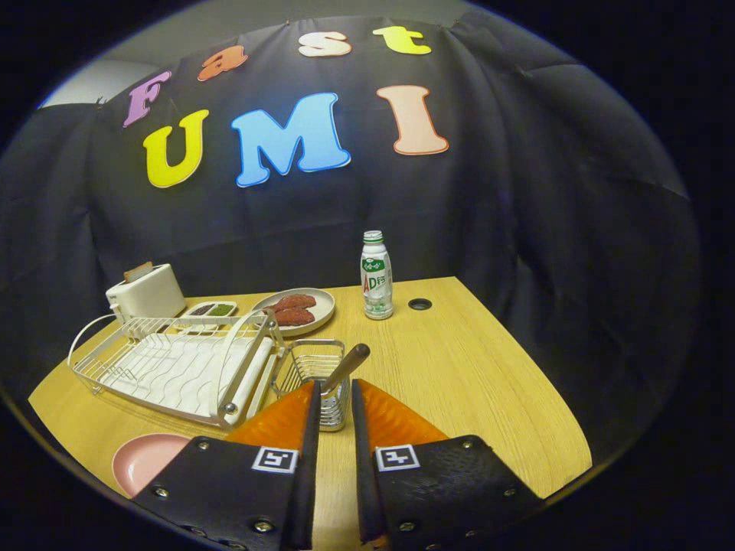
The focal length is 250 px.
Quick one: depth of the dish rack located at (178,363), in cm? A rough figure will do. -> 33 centimetres.
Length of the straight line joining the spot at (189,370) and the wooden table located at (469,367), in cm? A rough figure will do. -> 45 centimetres.
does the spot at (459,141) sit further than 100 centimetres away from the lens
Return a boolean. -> False
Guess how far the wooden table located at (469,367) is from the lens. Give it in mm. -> 319 millimetres.
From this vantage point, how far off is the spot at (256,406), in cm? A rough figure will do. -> 26 centimetres.
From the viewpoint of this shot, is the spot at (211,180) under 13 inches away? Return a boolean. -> False
